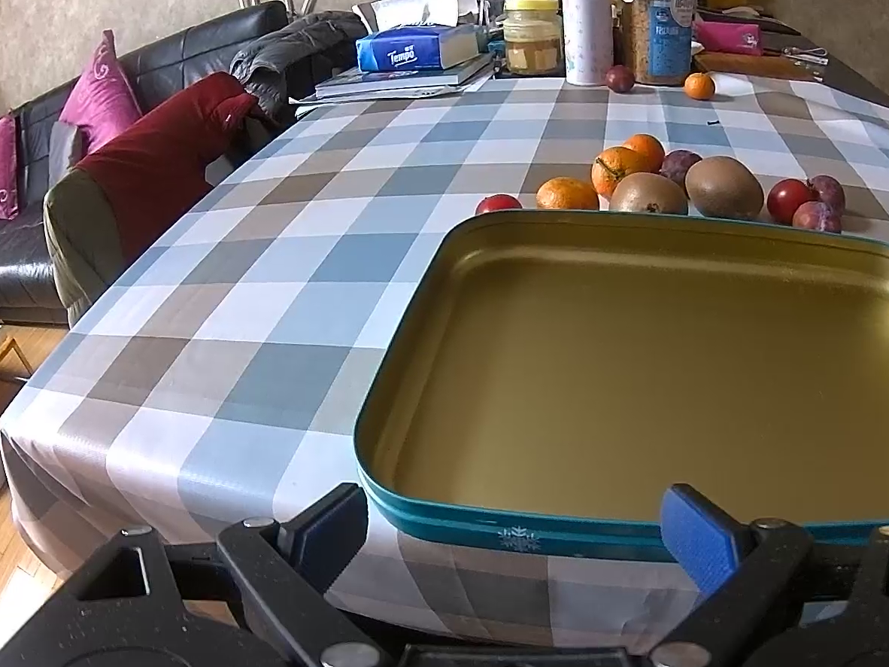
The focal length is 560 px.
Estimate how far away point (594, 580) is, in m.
0.213
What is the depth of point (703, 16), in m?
1.155
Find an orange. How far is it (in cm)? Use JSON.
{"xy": [561, 191], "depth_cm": 36.3}
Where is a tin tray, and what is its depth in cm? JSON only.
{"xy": [570, 364], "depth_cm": 28.6}
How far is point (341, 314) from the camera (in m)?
0.337
